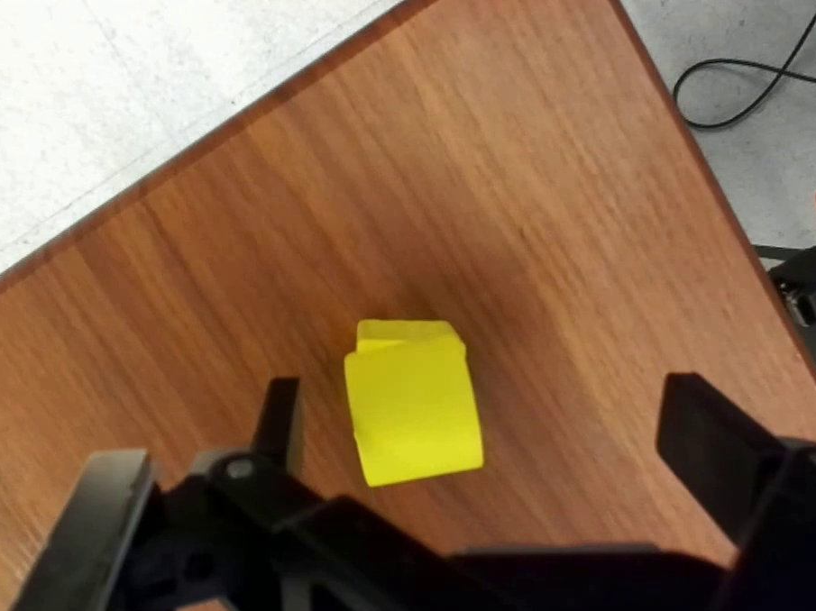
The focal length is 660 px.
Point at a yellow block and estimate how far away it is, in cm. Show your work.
Position in the image: (406, 368)
Edges: (349, 407), (471, 385)
Span in the image = sqrt((471 - 349)^2 + (407 - 385)^2) = 124 px
True span ≈ 2.9 cm
Depth = focal length * true span / span in the image = 660 * 2.9 / 124 = 15.4 cm
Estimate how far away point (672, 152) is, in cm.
19.2
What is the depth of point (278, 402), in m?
0.141
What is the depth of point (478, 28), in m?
0.187
